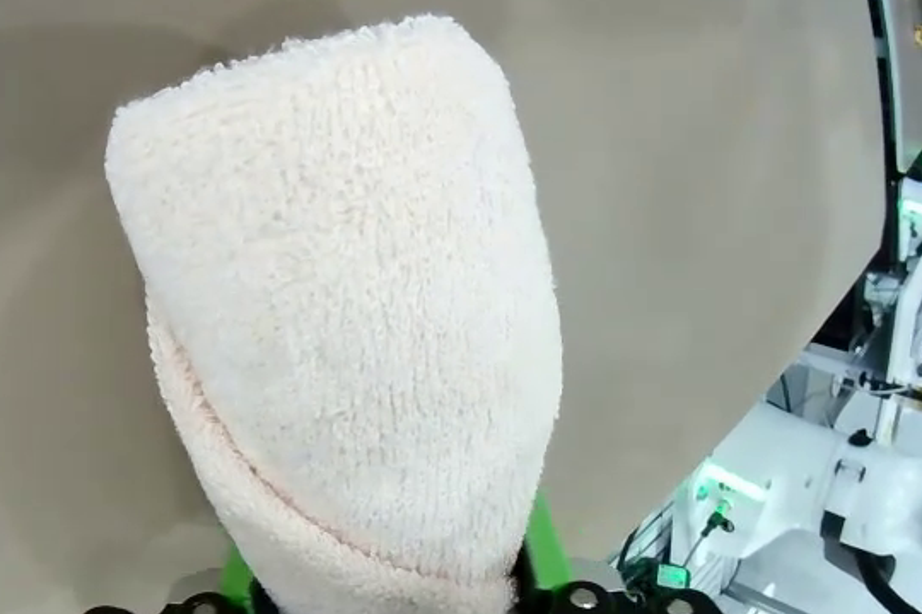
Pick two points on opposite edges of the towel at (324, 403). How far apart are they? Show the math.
True size: about 7.1 cm
Edges: (181, 439), (560, 345)
Size in pixels = sqrt((560 - 181)^2 + (439 - 345)^2) = 390 px
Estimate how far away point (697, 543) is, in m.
0.596
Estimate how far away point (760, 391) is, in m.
0.347
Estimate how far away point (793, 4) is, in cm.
30.4
